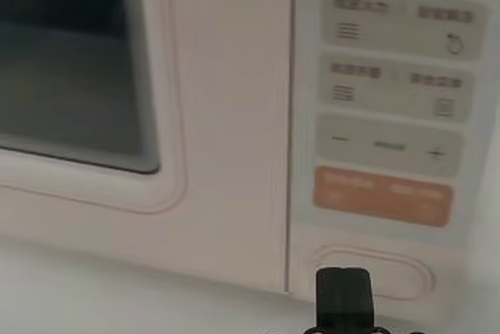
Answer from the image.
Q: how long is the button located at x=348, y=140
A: 5.7 cm.
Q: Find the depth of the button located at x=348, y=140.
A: 23.2 cm.
